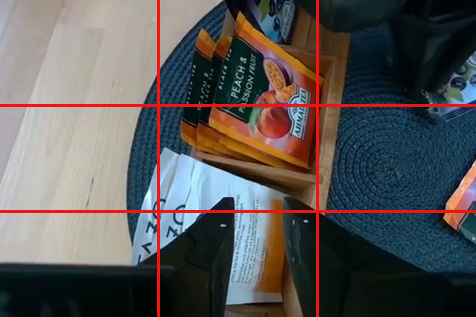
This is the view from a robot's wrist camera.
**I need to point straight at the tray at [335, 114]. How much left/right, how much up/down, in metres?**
right by 0.052, up by 0.025

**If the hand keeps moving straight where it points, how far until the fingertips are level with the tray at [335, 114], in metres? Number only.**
0.065

